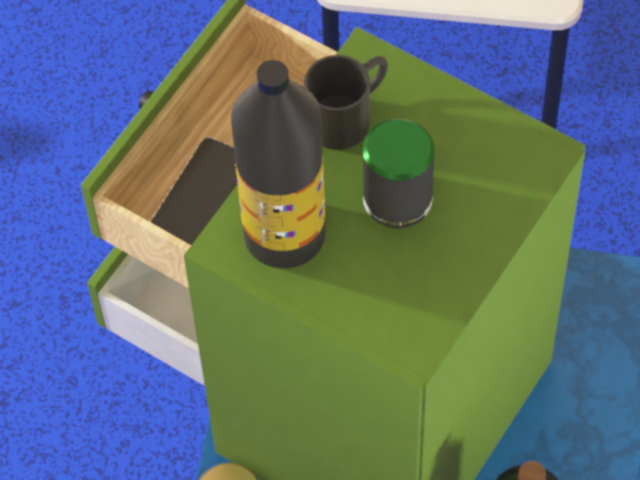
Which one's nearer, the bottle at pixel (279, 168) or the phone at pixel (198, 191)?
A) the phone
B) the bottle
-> B
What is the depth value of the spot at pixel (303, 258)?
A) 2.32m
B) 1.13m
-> A
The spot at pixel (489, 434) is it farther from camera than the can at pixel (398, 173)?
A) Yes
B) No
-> A
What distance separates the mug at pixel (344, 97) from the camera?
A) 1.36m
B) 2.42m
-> B
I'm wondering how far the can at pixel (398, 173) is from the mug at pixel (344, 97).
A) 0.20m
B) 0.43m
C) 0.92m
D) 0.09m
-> A
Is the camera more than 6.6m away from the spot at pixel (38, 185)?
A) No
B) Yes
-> A
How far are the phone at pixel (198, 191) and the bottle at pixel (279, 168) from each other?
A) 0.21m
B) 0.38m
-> B
